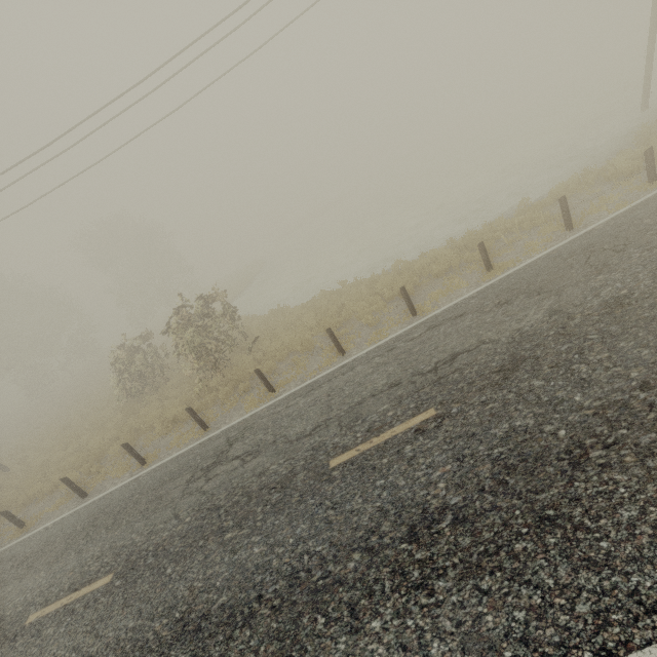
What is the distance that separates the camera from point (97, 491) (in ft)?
36.9

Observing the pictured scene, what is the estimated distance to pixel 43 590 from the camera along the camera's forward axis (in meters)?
7.57

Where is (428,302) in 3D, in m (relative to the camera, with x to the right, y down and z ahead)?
(3.10, -0.81, 10.16)

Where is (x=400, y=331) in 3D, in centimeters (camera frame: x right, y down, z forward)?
(209, 7, 947)

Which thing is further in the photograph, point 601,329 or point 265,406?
point 265,406

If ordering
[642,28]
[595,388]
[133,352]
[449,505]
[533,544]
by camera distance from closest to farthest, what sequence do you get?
[533,544] < [449,505] < [595,388] < [133,352] < [642,28]

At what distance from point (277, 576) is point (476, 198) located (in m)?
20.2

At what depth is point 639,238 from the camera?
7289 mm

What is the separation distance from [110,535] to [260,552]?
205 inches

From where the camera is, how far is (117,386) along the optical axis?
56.1 ft

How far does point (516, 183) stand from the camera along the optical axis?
17.4m

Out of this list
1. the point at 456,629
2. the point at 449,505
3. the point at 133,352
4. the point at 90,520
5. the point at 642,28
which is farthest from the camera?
the point at 642,28

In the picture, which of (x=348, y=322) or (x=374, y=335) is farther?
(x=348, y=322)

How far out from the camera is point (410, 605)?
12.6ft

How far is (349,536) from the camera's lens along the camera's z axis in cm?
488

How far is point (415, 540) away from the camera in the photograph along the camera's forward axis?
14.4 ft

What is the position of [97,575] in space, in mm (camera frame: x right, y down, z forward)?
(-4971, 5302, 7055)

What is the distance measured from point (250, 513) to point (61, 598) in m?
4.84

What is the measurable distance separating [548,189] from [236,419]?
15608 mm

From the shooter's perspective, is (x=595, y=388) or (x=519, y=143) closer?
(x=595, y=388)

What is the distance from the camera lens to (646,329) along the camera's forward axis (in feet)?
17.2
